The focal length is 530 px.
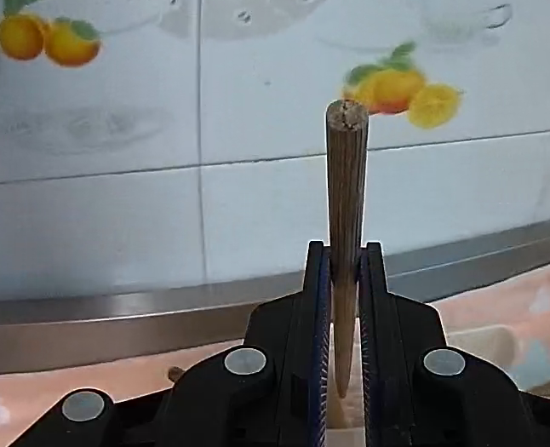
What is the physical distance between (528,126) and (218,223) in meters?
0.275

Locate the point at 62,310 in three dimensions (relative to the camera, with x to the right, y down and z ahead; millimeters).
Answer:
(-166, 72, 384)

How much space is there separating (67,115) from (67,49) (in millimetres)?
43

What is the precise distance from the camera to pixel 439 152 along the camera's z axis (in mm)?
403

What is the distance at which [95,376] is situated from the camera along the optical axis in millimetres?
401

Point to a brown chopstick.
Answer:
(346, 163)

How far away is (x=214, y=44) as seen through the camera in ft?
0.999

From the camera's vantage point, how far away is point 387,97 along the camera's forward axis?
1.177ft

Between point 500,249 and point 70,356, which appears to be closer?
point 70,356

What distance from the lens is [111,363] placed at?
0.404 m

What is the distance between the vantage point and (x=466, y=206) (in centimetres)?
45.0

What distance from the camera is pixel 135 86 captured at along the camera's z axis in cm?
30.8

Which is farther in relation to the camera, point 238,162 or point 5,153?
point 238,162

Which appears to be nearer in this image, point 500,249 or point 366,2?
point 366,2

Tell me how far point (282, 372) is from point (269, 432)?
12 mm

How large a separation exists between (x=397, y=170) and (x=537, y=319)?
27.4 centimetres

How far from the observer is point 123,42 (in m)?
0.290

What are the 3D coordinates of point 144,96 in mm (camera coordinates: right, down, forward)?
(-83, -76, 314)
